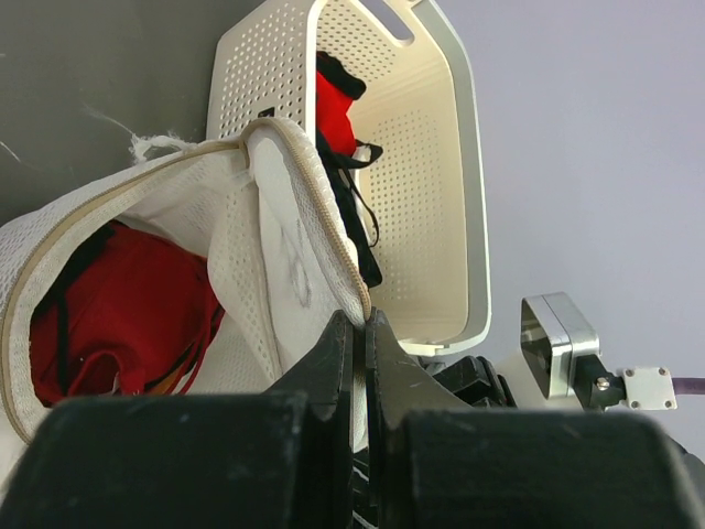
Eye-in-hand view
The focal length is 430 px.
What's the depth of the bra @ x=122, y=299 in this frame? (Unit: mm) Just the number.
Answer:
279
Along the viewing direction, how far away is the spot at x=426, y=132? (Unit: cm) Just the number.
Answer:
56.7
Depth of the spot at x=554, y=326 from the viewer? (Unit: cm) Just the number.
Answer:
21.0
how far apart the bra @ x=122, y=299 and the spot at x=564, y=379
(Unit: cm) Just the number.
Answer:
26.7
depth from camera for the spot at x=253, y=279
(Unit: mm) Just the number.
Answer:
209
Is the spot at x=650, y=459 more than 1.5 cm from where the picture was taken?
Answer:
yep
